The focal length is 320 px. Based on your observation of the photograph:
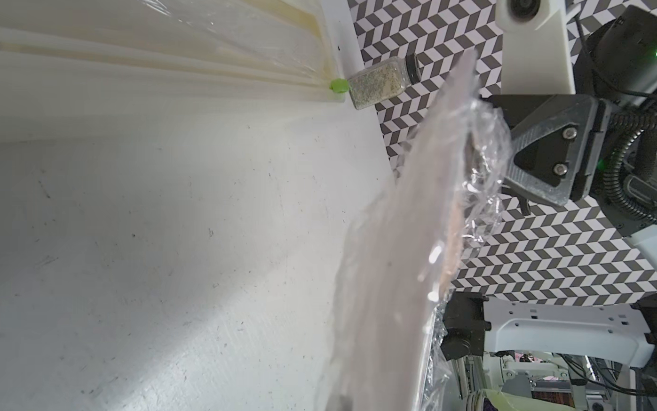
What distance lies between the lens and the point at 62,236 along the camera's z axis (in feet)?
0.540

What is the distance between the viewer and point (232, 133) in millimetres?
289

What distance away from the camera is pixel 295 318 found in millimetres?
319

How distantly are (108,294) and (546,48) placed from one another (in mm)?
306

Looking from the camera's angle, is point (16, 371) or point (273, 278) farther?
point (273, 278)

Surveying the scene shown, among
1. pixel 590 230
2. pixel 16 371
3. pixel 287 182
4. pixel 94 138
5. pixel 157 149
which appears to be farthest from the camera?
pixel 590 230

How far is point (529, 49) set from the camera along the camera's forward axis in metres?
0.215

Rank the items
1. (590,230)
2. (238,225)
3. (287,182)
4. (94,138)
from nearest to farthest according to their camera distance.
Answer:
1. (94,138)
2. (238,225)
3. (287,182)
4. (590,230)

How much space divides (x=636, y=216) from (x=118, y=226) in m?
0.399

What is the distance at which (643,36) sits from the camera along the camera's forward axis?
22.8 centimetres

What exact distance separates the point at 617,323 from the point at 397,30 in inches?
23.14

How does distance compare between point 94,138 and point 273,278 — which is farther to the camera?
point 273,278

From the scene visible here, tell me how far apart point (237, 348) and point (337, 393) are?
0.668 feet

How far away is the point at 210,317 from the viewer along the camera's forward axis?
23.4cm

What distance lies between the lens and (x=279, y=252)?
1.037 ft

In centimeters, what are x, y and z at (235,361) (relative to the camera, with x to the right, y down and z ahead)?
(-7.4, 11.6, 24.7)

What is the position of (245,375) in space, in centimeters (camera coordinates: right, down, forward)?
(-6.7, 12.9, 25.2)

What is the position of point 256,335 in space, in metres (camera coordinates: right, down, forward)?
(-0.062, 0.106, 0.271)

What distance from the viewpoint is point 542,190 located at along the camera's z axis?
0.658 ft

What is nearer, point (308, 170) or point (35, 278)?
point (35, 278)

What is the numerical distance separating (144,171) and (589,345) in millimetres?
502

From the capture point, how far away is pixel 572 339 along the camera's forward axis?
387 mm

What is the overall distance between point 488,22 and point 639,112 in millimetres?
444
